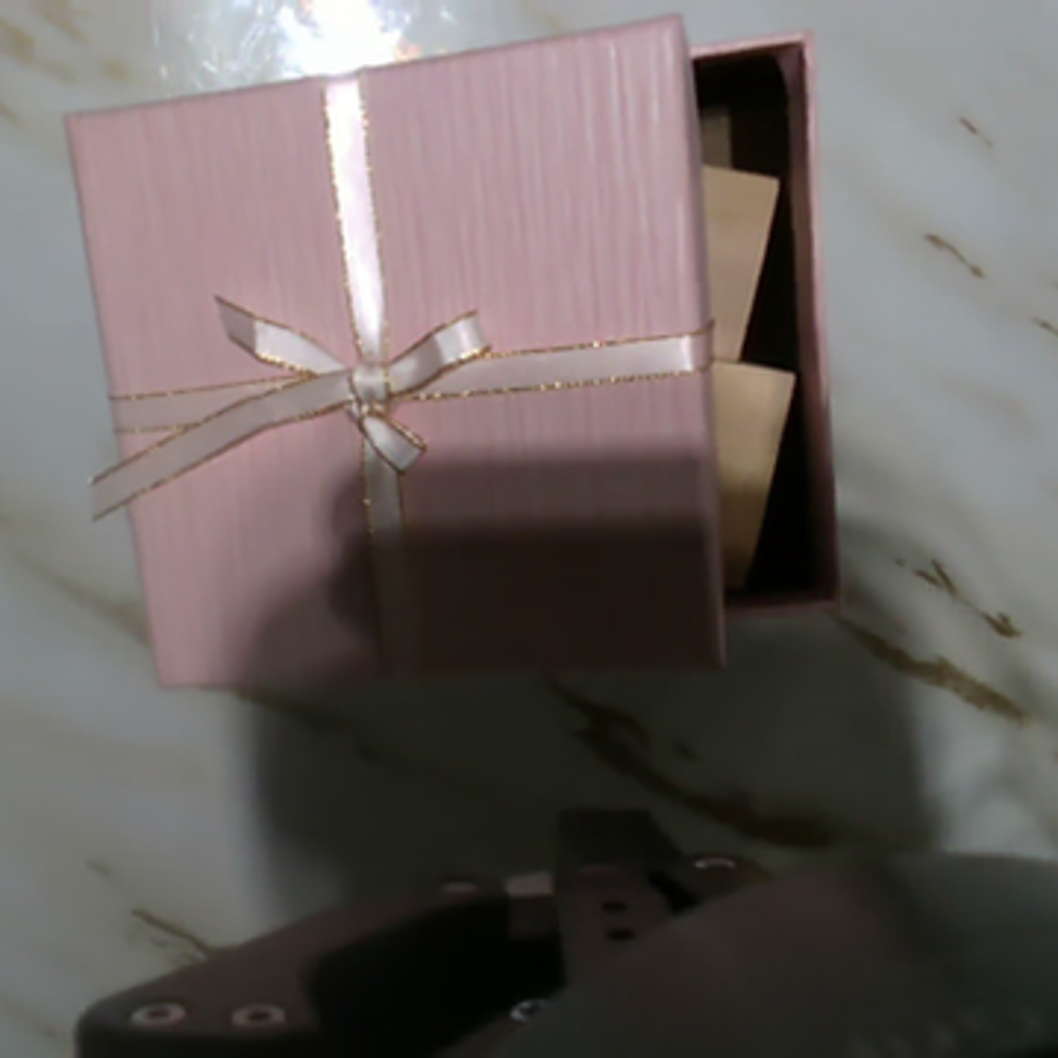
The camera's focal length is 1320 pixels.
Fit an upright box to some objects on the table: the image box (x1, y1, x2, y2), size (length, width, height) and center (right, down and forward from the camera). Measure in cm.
pink gift box: [68, 21, 726, 685]; [14.7, 14.5, 9.9]; [-3.7, -4.2, 35.5] cm

